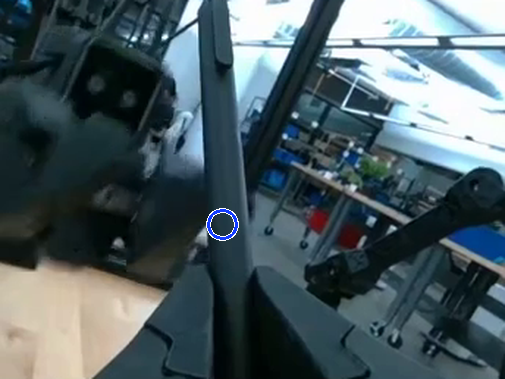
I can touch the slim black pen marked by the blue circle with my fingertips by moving 0.003 metres left, 0.016 metres up and 0.003 metres back.
